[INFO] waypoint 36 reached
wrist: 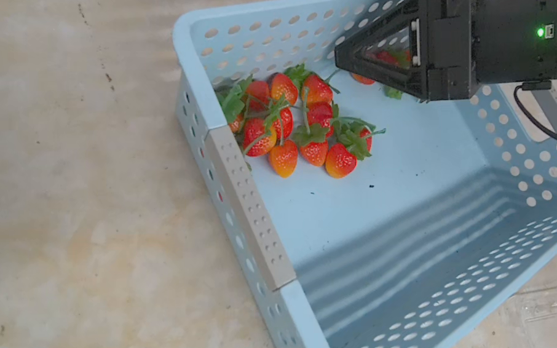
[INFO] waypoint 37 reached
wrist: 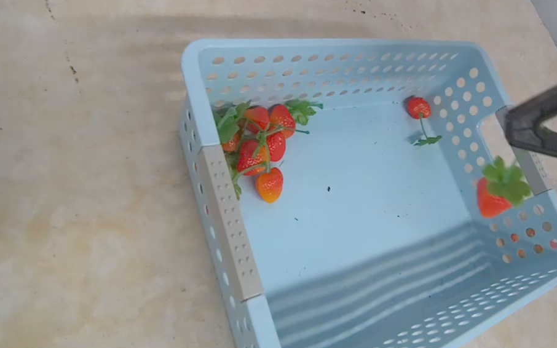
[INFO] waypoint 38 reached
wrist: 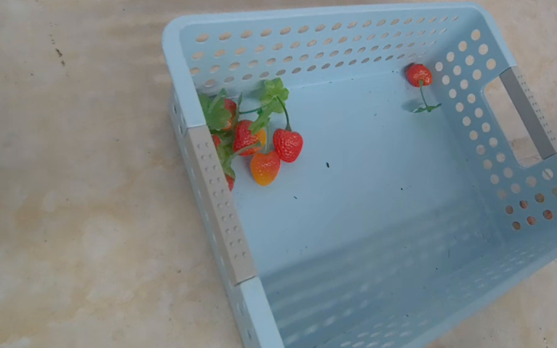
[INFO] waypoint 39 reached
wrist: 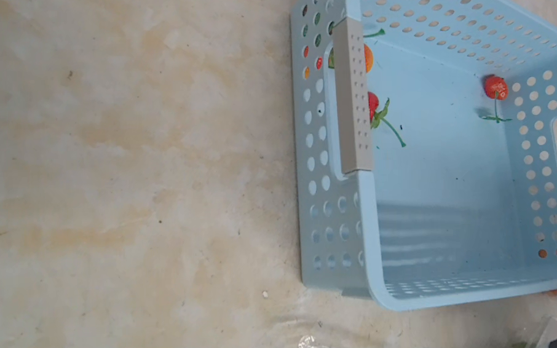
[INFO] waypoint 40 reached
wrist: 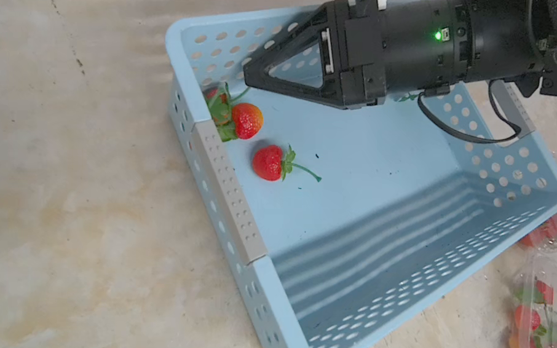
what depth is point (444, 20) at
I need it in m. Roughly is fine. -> ~0.24 metres.
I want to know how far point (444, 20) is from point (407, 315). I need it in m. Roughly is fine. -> ~0.16 metres.
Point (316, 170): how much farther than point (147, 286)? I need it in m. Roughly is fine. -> ~0.08 metres.
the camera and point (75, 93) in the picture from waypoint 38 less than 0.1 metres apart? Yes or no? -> No.
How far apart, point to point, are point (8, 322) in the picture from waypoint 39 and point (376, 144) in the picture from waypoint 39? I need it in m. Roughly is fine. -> ~0.25 metres.
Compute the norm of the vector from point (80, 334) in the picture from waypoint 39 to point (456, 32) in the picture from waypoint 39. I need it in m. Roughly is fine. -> ~0.33 metres.
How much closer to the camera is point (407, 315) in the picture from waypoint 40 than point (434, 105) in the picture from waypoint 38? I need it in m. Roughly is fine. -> 0.16 metres.
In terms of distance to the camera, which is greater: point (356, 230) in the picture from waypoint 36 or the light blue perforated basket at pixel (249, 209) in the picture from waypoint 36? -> Point (356, 230) in the picture from waypoint 36.
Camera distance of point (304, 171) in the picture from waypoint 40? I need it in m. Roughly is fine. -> ~0.34 metres.
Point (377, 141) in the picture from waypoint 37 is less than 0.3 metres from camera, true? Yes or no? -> No.
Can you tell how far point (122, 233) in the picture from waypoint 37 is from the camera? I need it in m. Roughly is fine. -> ~0.27 metres.
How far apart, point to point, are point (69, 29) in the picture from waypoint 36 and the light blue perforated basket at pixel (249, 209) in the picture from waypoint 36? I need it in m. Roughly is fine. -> ~0.18 metres.
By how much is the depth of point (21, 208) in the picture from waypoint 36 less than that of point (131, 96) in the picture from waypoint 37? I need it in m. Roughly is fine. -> 0.07 metres.
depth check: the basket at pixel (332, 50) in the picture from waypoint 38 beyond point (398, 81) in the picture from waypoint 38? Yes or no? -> No.
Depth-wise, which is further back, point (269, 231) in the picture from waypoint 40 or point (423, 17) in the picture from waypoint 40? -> Point (269, 231) in the picture from waypoint 40.
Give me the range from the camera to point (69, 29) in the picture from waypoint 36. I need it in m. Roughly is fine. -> ~0.28 metres.
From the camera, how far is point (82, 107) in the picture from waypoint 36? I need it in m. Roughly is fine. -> ~0.26 metres.
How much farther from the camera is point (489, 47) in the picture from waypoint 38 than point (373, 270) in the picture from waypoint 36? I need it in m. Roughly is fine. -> 0.05 metres.
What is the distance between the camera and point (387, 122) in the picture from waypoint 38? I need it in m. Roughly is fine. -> ~0.37 metres.
